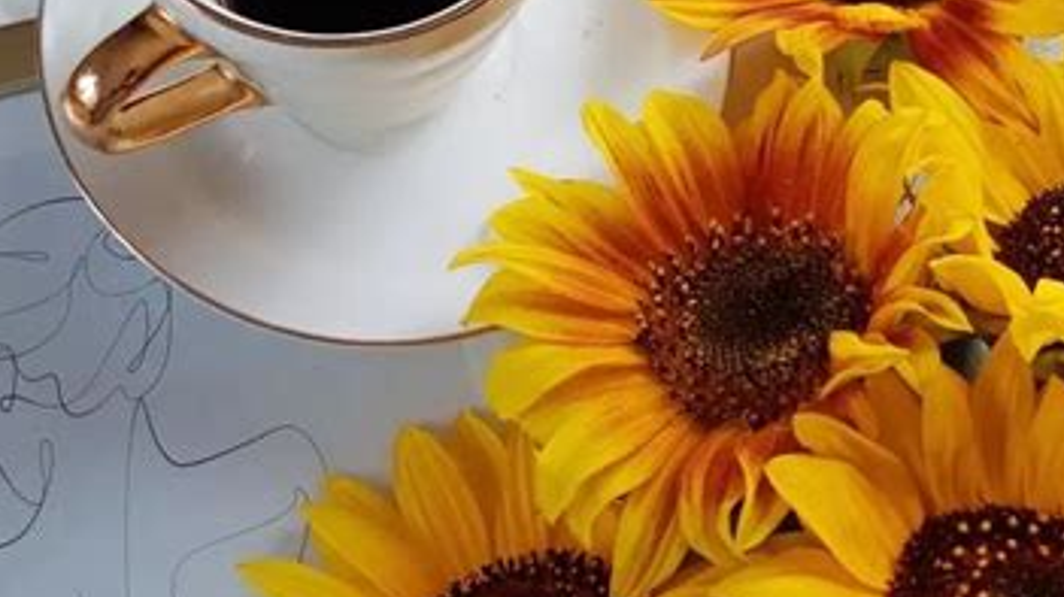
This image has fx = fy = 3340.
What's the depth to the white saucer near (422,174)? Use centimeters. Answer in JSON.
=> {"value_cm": 67.4}
